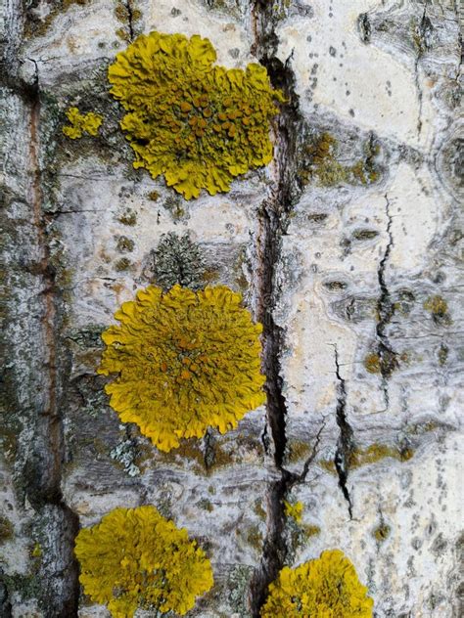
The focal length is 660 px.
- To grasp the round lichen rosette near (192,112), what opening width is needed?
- ~43mm
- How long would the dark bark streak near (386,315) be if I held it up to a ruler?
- ~56mm
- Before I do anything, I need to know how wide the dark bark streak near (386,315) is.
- ~4mm
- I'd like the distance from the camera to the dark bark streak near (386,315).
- ~173mm
